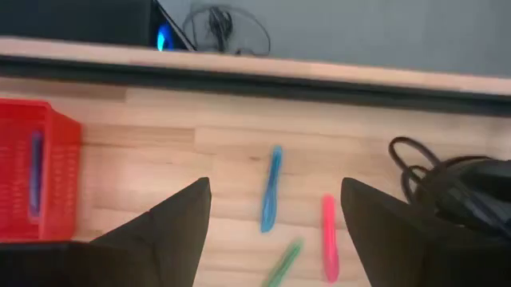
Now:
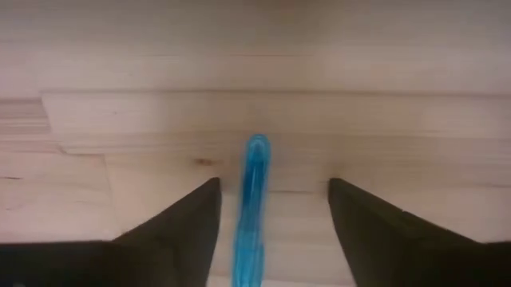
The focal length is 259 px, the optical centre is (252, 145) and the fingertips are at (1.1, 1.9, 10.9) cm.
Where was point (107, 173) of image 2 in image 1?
[212, 162]
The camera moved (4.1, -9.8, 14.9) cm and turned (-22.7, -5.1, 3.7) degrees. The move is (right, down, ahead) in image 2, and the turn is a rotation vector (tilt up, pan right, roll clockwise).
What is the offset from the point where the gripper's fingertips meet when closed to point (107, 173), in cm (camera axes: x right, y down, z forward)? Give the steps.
Same point in image 1: (212, 162)
Lens distortion: small
With the camera's turn undone = (212, 162) rotated by (22.7, 5.1, -3.7) degrees = (232, 58)
Shift in x = 232 - 107 = 125 px
Pixels from centre = 232 - 252 = -20 px
Depth = (focal length * move right - pixels from centre * move ahead) / shift = (259 * 4.1 - (-20) * 14.9) / 125 = (1061.9 - (-298)) / 125 = 1359.9 / 125 = 10.9 cm
Right of the camera = (x - centre x) * depth / focal length = (107 - 252) * 10.9 / 259 = -6.1 cm
Down from the camera = (y - centre y) * depth / focal length = (173 - 145) * 10.9 / 259 = 1.2 cm
From the fingertips = (right, down, depth) - fingertips = (-6.1, 1.2, 10.9) - (1.1, 1.9, 10.9) = (-7.2, -0.7, 0.0) cm
Between the fingers? no
